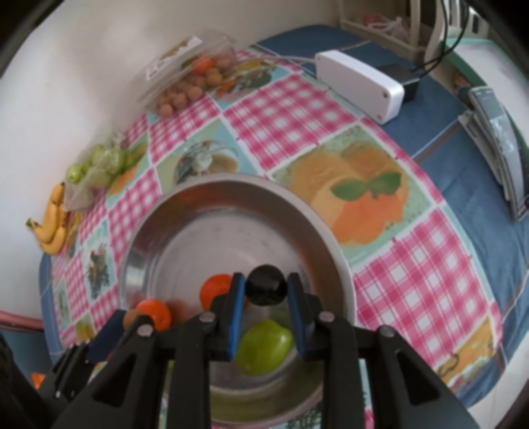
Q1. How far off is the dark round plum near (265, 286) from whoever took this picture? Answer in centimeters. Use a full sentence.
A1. The dark round plum near (265, 286) is at a depth of 11.9 cm.

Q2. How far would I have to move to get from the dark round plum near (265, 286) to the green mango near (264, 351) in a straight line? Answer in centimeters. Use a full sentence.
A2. Between the dark round plum near (265, 286) and the green mango near (264, 351), the distance is 5.4 cm.

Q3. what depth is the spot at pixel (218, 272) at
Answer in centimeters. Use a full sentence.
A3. The spot at pixel (218, 272) lies at roughly 18.8 cm from the camera.

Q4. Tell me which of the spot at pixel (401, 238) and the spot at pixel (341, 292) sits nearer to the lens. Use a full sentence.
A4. Of the spot at pixel (401, 238) and the spot at pixel (341, 292), the lower depth value goes to the spot at pixel (341, 292).

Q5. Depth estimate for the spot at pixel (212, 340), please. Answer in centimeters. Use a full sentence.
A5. In this image, the depth of the spot at pixel (212, 340) is roughly 7.0 cm.

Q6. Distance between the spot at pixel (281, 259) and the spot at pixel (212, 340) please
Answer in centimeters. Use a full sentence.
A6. The estimated distance from the spot at pixel (212, 340) to the spot at pixel (281, 259) is 11.0 cm.

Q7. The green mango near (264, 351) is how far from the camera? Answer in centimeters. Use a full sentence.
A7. Relative to the camera, the green mango near (264, 351) sits at a depth of 12.6 cm.

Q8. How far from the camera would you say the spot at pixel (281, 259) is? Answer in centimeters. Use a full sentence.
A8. Looking through the camera, the spot at pixel (281, 259) is about 17.2 cm away.

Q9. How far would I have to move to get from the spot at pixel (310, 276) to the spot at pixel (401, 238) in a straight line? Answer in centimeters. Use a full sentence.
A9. A straight line from the spot at pixel (310, 276) to the spot at pixel (401, 238) would be 8.8 cm long.

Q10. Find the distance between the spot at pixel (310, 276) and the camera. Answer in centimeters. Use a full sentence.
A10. In this image, the depth of the spot at pixel (310, 276) is roughly 15.8 cm.

